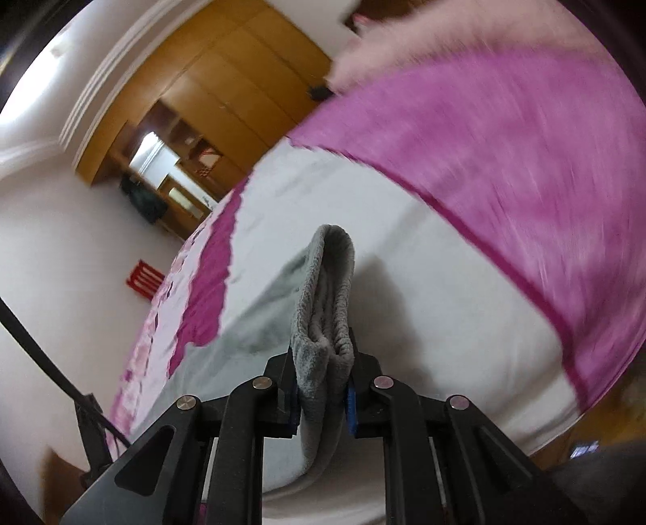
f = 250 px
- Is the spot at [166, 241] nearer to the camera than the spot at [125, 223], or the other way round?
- the spot at [125, 223]
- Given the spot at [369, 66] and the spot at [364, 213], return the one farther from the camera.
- the spot at [369, 66]
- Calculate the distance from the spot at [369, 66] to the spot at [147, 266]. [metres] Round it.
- 2.7 m
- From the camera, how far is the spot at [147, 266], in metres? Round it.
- 2.2 m
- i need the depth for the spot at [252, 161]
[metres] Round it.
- 2.6 m
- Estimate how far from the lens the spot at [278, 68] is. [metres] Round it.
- 2.0 m
